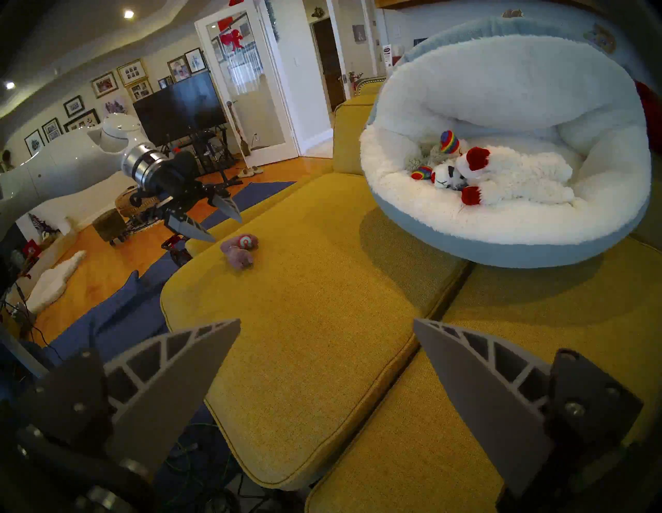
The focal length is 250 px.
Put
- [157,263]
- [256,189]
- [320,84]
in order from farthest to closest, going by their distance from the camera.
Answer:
1. [320,84]
2. [256,189]
3. [157,263]

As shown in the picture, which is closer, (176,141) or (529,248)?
(529,248)

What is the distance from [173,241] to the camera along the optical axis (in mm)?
1630

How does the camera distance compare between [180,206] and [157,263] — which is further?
[157,263]

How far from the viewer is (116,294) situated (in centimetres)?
174.9

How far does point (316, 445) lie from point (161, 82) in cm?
557.5

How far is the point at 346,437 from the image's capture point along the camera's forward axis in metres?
0.309

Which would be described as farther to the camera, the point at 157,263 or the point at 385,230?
the point at 157,263

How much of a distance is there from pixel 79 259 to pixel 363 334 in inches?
149.86

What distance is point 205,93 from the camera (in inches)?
134.19

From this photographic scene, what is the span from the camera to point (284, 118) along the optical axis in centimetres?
323.7

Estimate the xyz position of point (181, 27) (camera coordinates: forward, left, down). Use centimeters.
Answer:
(316.0, 231.1, -357.3)

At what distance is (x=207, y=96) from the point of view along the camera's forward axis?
11.266 feet

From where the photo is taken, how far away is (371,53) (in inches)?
73.95

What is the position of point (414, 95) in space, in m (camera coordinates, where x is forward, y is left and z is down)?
(0.388, -0.145, -0.262)

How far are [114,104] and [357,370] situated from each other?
5.369 m

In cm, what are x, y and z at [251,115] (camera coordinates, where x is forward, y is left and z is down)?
(337.7, 106.6, -193.6)

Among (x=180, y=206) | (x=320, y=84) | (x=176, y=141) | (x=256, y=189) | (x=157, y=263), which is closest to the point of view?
(x=180, y=206)

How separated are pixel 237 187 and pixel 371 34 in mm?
2203

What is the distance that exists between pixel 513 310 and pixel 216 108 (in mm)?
4358

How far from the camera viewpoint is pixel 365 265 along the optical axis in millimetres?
465

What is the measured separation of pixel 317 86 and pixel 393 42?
193.7 centimetres

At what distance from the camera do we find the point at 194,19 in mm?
3058
